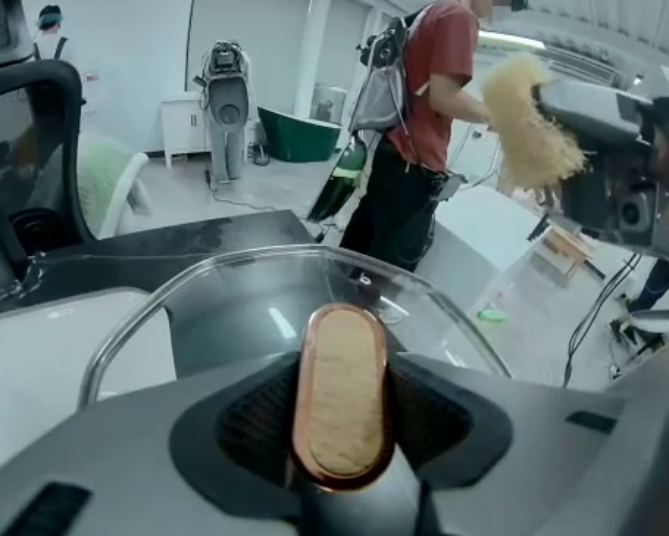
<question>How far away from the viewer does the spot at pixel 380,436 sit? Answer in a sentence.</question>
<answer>It's roughly 8.1cm from the lens.</answer>
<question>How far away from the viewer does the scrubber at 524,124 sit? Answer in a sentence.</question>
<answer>It's roughly 9.6cm from the lens.</answer>
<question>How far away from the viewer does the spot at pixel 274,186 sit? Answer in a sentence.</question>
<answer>It's roughly 207.9cm from the lens.</answer>
